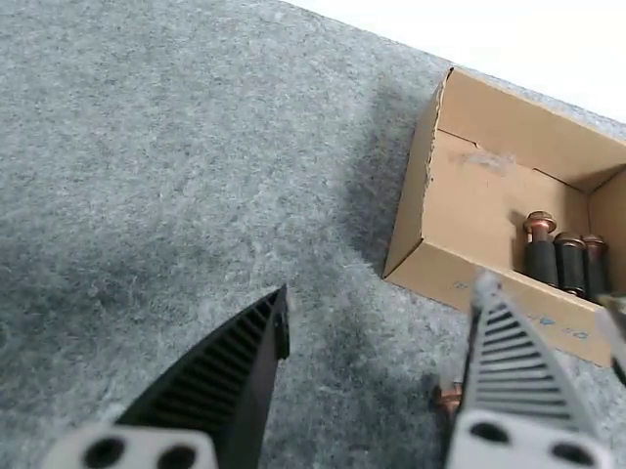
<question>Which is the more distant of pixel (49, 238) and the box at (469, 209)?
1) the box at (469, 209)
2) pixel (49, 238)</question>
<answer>1)</answer>
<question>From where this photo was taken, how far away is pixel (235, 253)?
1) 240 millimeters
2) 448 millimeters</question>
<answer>1)</answer>
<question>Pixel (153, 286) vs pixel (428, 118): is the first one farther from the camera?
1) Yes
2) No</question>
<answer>2)</answer>
